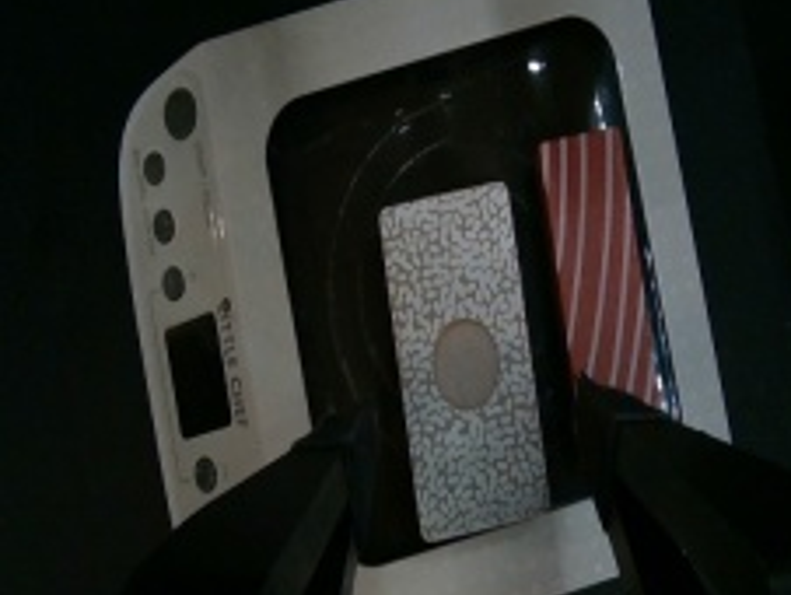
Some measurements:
I'm curious how wide the speckled grey card is. (in centimeters)
Approximately 3.8 cm
Where along the depth axis is the speckled grey card, counting from the camera? (in centimeters)
Approximately 16.6 cm
